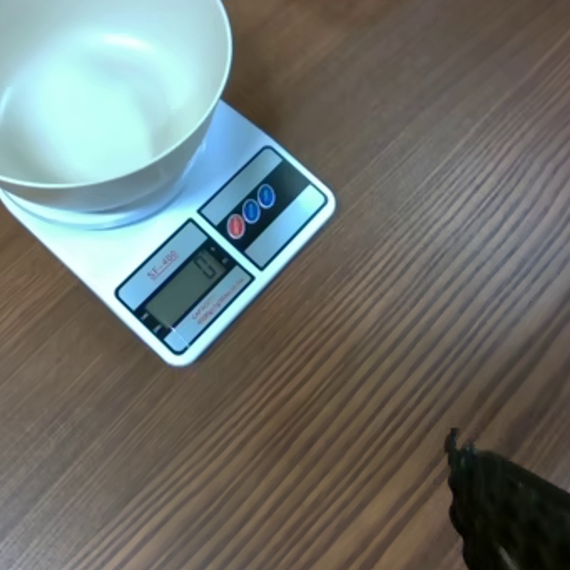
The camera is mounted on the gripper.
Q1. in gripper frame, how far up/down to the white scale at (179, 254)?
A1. 5.9 centimeters down

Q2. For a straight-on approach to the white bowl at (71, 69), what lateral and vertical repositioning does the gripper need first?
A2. 9.0 centimeters left, 4.2 centimeters up

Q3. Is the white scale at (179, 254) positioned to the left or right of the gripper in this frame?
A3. Left

